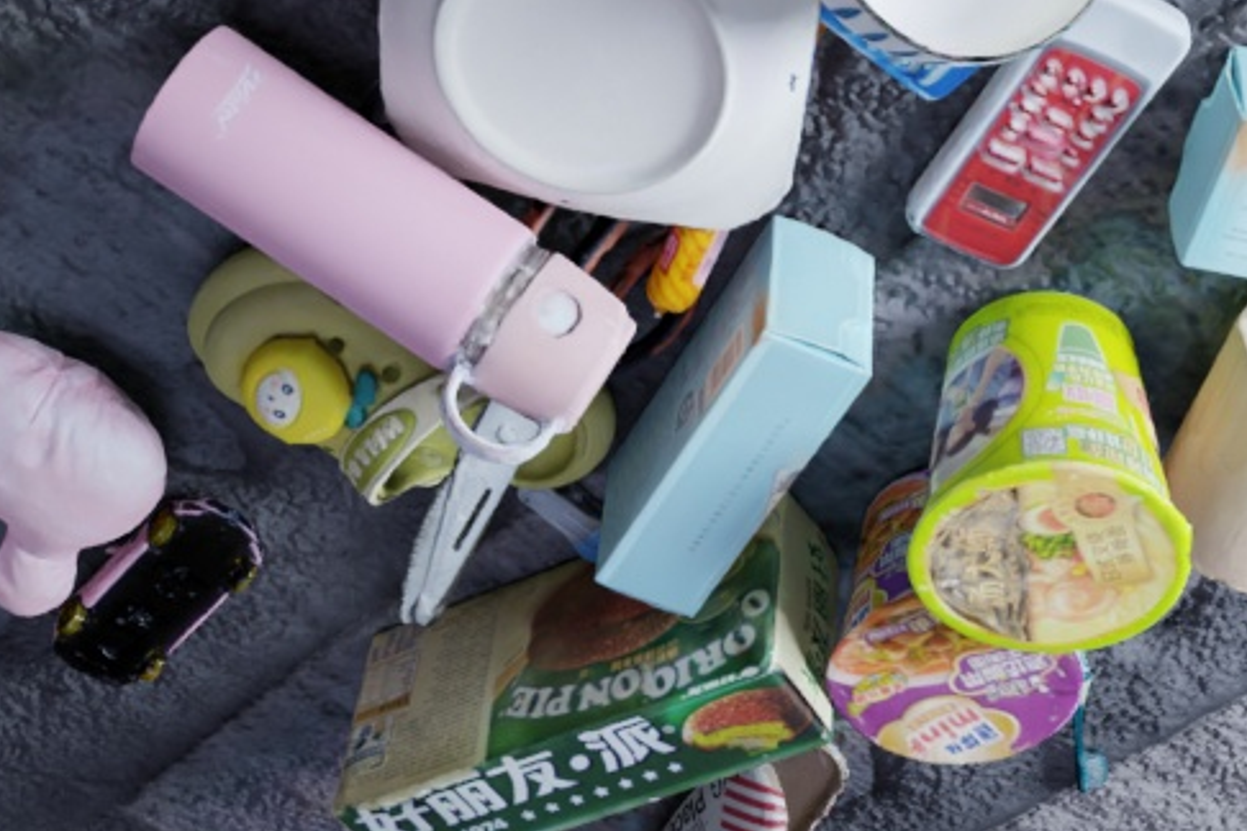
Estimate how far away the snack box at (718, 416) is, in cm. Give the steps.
Edge pixels: (856, 247), (620, 594)
True span across the line of sight: about 17.8 cm
Span in pixels = sqrt((856 - 620)^2 + (594 - 247)^2) = 420 px
Focal length: about 2350 px
Depth = focal length * true span / span in pixels = 2350 * 17.8 / 420 = 99.6 cm
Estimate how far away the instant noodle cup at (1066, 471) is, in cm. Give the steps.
Edge pixels: (1048, 291), (1048, 653)
True span across the line of sight: about 14.9 cm
Span in pixels = 653 - 291 = 362 px
Depth = focal length * true span / span in pixels = 2350 * 14.9 / 362 = 96.7 cm
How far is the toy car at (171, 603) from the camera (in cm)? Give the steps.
Edge pixels: (233, 510), (76, 670)
True span across the line of sight: about 10.7 cm
Span in pixels = sqrt((233 - 76)^2 + (670 - 510)^2) = 224 px
Depth = focal length * true span / span in pixels = 2350 * 10.7 / 224 = 112.3 cm
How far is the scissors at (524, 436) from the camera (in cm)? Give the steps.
Edge pixels: (718, 234), (400, 622)
True span across the line of sight: about 20.8 cm
Span in pixels = sqrt((718 - 400)^2 + (622 - 234)^2) = 502 px
Depth = focal length * true span / span in pixels = 2350 * 20.8 / 502 = 97.4 cm
